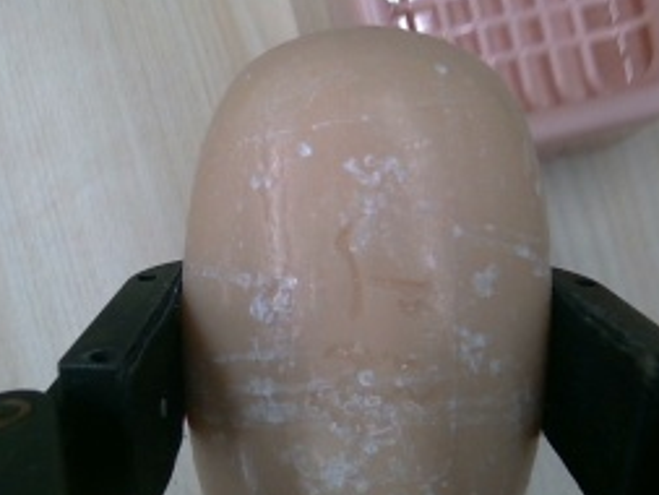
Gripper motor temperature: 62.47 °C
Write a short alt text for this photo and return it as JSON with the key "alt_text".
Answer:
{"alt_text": "A smooth, rounded tan object with white flecks between black gripper jaws, above a light wood-grain surface with a pink grid-patterned item nearby."}
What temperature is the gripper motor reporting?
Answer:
The gripper motor is reporting 62.47 °C.
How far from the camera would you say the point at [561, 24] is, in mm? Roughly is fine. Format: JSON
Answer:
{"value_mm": 155}
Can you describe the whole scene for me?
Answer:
A rounded tan object with scratches and white specks fills the middle of the view, with a black gripper jaw on each side of it. Behind it is a pale wood-grain surface. A pink plastic item with a grid pattern sits at the top right.
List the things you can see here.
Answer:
Rounded tan object, black gripper jaws, pink gridded plastic item, light wood-grain surface
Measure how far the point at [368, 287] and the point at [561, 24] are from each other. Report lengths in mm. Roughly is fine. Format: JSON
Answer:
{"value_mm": 121}
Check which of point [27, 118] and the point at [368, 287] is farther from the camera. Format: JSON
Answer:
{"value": "point [27, 118]"}
